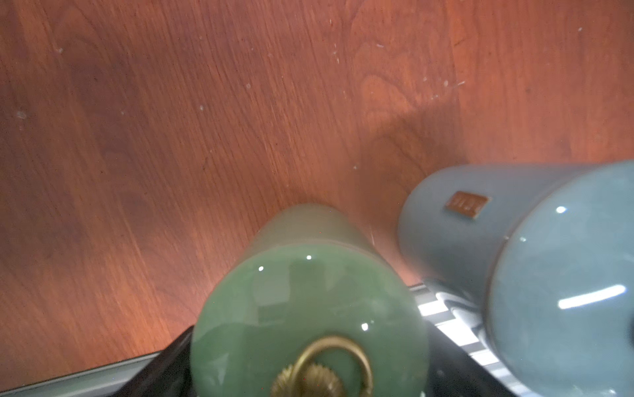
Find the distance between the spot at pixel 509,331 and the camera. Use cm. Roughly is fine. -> 7 cm.
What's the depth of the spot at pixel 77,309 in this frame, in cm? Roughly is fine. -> 16 cm.
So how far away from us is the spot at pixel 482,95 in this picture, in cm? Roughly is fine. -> 14 cm.
